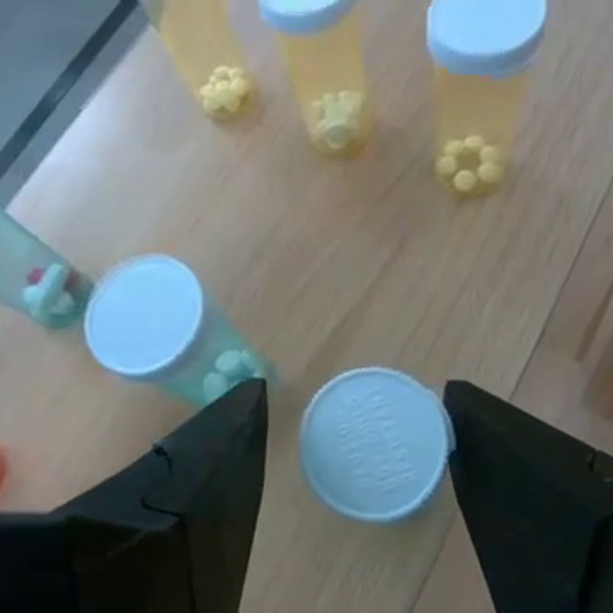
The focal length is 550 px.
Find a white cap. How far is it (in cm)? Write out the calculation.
Position in the image: (377, 436)
Endpoints: (346, 515), (400, 374)
Size in the image = sqrt((400 - 346)^2 + (515 - 374)^2) = 151 px
Physical size: about 2.6 cm
Depth = focal length * physical size / size in the image = 550 * 2.6 / 151 = 9.5 cm
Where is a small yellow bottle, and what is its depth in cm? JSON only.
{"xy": [484, 34], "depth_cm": 12.3}
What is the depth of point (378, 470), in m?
0.093
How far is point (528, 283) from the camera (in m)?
0.161
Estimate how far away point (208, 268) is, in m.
0.183
